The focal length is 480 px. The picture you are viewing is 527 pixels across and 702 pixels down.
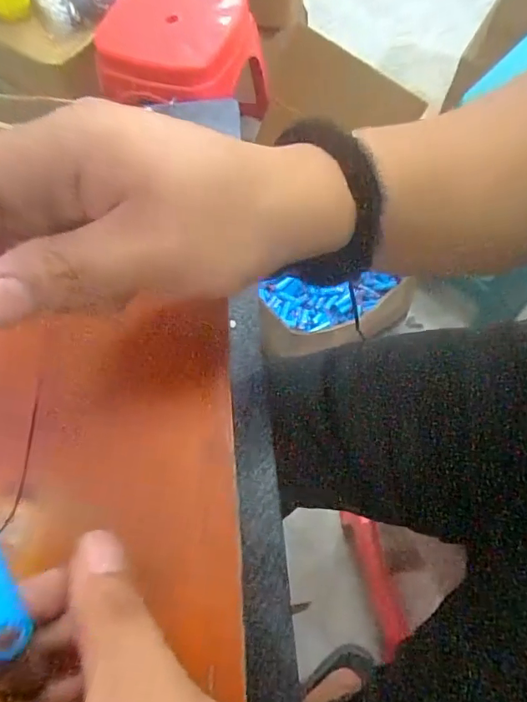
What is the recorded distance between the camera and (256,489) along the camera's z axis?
1.030ft

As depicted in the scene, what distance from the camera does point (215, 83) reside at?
1001 millimetres

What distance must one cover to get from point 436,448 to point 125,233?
42.5cm

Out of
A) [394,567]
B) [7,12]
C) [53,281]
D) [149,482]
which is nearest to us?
[53,281]

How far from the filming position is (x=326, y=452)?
1.641ft

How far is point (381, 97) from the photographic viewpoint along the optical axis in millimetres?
1031

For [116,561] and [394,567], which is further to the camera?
[394,567]

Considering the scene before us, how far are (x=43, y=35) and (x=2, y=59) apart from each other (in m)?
0.113

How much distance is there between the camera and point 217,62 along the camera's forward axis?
3.212ft

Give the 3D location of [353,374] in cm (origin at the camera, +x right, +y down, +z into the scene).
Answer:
(9.5, 2.6, 49.7)

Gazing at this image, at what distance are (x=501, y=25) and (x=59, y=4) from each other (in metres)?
0.975

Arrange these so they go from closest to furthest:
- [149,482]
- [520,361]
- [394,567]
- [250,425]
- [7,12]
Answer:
[149,482] < [250,425] < [520,361] < [394,567] < [7,12]

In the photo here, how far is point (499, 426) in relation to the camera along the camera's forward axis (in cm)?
47.3

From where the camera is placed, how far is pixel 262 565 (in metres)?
0.290

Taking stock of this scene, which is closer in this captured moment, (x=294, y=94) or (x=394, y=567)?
(x=394, y=567)

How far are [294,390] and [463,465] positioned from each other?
0.189m

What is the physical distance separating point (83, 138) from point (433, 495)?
18.06 inches

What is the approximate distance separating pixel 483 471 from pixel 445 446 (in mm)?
43

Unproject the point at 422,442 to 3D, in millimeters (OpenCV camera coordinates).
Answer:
(166, 97, 491)

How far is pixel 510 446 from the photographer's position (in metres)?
0.468

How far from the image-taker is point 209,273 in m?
0.169

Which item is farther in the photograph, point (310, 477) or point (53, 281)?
point (310, 477)

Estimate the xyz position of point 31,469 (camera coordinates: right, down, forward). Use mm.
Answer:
(-100, 52, 206)
